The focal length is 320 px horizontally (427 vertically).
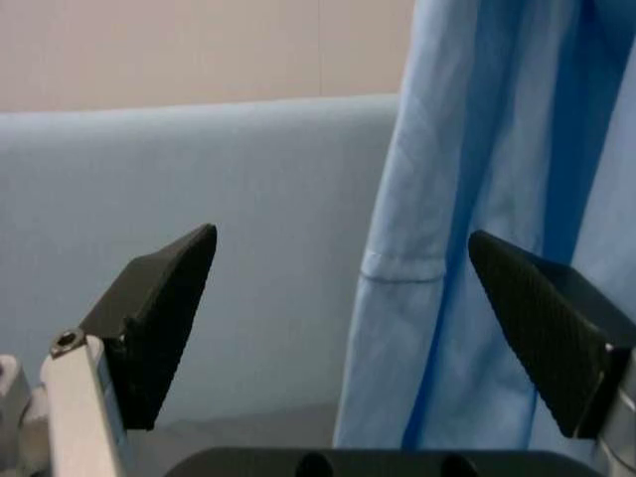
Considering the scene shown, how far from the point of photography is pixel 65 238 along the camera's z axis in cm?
47.2

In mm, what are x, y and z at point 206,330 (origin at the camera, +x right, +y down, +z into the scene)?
(-173, 107, 515)

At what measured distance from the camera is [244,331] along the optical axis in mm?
518

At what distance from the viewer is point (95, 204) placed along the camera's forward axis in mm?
472

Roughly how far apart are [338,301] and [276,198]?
0.160 m

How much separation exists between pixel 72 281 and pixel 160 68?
29.7cm

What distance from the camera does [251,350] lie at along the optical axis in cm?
52.2

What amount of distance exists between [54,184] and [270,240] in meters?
0.315

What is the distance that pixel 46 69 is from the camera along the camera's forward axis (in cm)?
53.1

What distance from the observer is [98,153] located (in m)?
0.465

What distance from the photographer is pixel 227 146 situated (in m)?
0.487

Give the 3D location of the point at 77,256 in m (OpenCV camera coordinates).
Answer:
(-0.353, 0.018, 0.477)

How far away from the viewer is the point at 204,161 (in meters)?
0.485

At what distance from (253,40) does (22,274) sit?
0.453m

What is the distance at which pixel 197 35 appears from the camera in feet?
1.826

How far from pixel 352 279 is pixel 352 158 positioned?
146 mm

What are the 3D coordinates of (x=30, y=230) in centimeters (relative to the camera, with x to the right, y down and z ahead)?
(-41.1, -1.2, 46.4)
